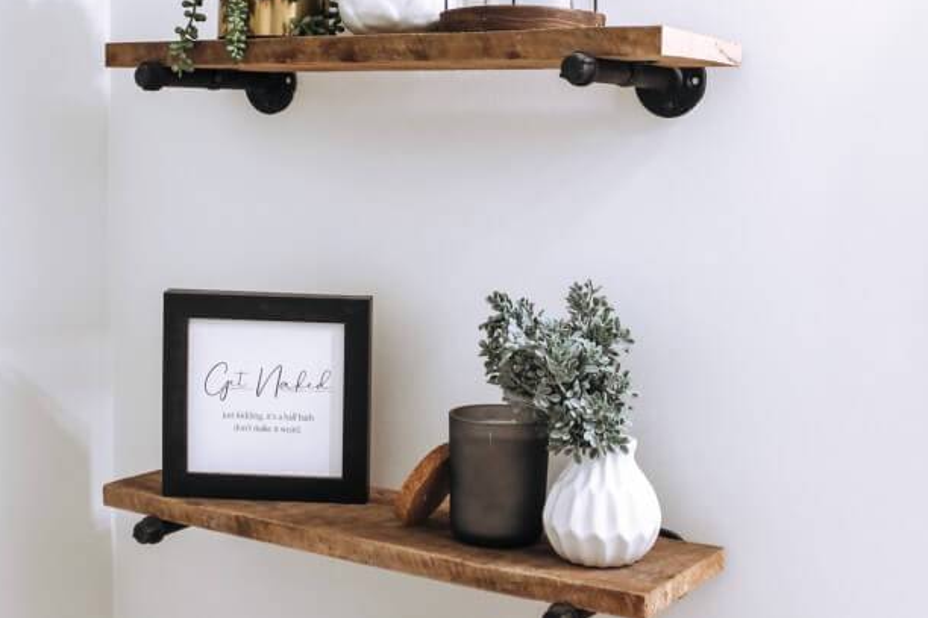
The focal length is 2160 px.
the white fluted vase at <602, 512> width estimate:
0.10 m
the white fluted vase at <602, 512> range from camera:
1.94 m
width (the gray glass candle at <496, 474>):
0.09 m
the gray glass candle at <496, 474> measured length:
0.13 m
camera-to-gray glass candle at <496, 474> distance:
2.01 m
